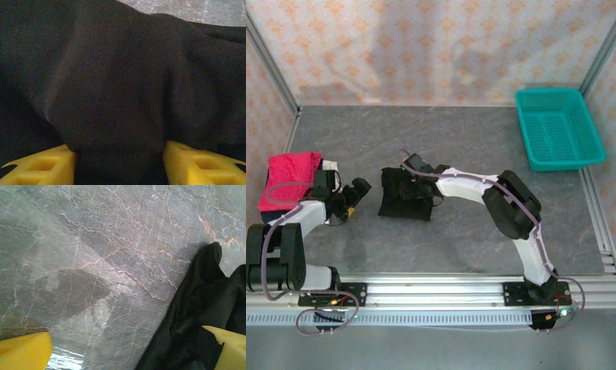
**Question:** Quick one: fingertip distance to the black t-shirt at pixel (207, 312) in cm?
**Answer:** 9.1

